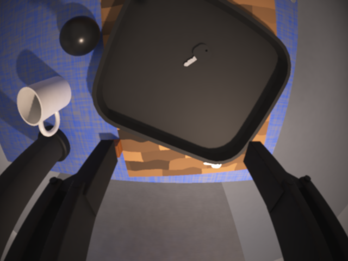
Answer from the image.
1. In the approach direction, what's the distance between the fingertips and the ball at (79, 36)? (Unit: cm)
around 11.9 cm
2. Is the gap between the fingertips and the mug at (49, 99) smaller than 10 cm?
no
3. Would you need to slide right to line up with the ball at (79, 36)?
no
